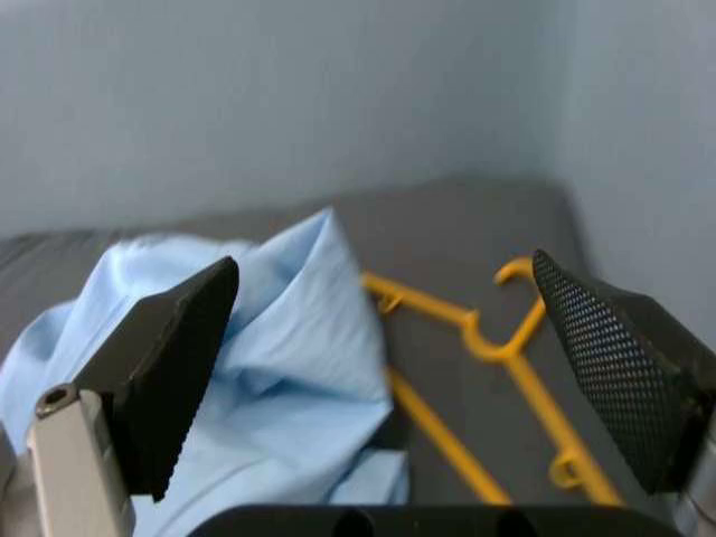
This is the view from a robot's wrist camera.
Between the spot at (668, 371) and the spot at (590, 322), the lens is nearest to the spot at (668, 371).
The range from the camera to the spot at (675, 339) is 8 cm.
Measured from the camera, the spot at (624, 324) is 8 cm away.
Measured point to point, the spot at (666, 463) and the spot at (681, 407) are 1 cm apart.
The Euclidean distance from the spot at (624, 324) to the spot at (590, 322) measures 1 cm.
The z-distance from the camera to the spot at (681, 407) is 7 cm.
